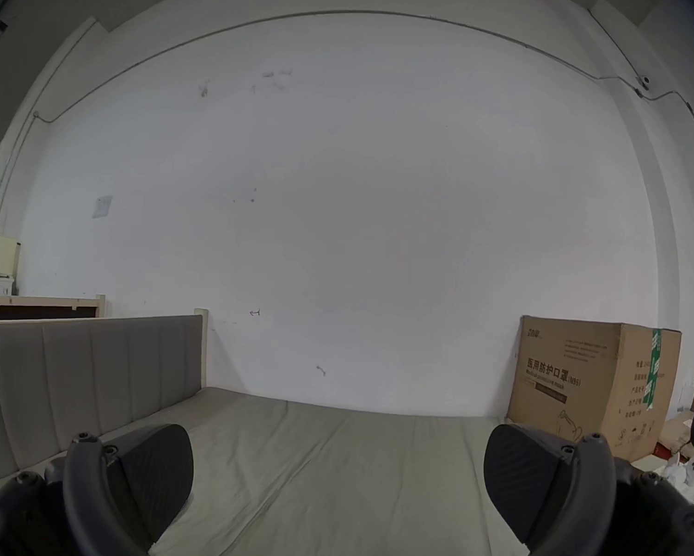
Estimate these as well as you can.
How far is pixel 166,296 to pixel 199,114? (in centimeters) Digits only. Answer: 114.9
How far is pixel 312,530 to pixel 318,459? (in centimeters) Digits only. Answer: 28.7
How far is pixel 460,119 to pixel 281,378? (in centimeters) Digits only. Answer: 161.0
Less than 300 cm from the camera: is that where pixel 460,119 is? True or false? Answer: True.
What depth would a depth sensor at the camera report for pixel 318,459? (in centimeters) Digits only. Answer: 63.5
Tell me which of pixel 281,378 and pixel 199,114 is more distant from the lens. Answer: pixel 199,114
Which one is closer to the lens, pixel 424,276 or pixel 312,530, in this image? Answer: pixel 312,530
